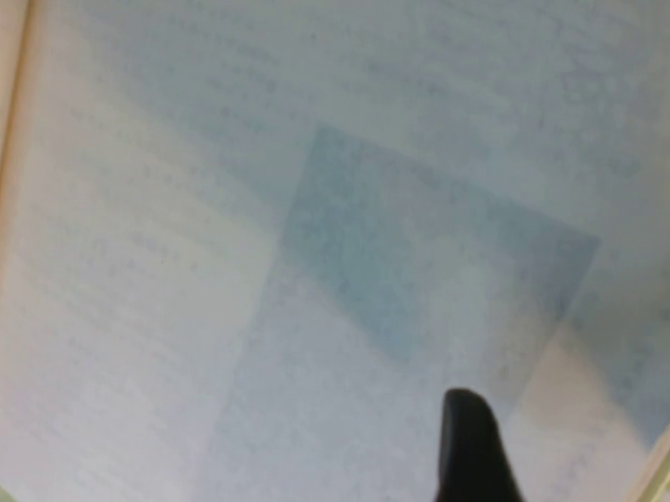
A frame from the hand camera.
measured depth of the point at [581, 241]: 5 inches
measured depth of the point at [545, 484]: 6 inches
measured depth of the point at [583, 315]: 5 inches
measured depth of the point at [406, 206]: 6 inches
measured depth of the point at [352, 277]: 6 inches
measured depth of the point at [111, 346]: 7 inches
